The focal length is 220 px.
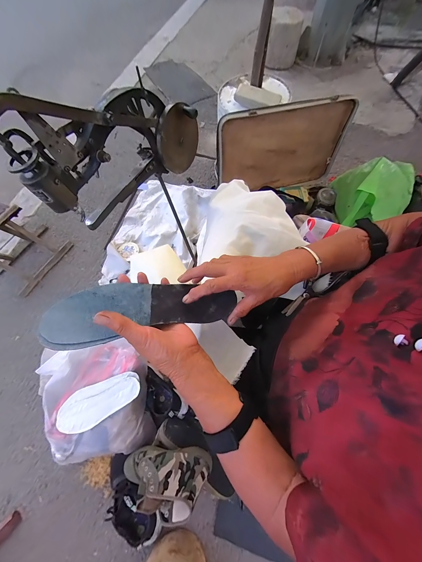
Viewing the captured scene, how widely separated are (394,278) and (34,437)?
1.15 m

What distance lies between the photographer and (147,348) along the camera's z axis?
26.7 cm

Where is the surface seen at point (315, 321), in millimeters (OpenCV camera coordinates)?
(154, 60, 327)

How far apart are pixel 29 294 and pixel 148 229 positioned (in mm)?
634

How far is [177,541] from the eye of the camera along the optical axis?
1.994ft

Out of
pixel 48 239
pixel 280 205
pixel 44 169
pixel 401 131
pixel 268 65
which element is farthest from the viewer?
pixel 268 65

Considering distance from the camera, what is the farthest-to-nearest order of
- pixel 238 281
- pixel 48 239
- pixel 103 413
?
pixel 48 239, pixel 103 413, pixel 238 281

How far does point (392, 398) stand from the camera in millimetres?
175

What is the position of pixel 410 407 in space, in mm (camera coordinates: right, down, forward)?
(145, 92, 162)

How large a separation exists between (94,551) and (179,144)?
1.26 m

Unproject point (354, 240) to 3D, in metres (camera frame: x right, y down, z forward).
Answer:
(0.222, -0.063, 0.344)

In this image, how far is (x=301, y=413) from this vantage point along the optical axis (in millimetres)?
248

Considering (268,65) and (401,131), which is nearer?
(401,131)

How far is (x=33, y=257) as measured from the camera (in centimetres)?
115.5

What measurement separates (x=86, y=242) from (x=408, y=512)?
1.30 metres

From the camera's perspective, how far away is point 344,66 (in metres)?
1.85

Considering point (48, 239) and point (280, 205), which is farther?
point (48, 239)

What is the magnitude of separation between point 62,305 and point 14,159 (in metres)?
0.32

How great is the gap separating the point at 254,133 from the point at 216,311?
0.79m

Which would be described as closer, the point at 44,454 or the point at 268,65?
the point at 44,454

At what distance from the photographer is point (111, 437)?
2.163 ft

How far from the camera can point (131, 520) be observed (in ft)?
2.09

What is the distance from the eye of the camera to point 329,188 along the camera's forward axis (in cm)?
100.2
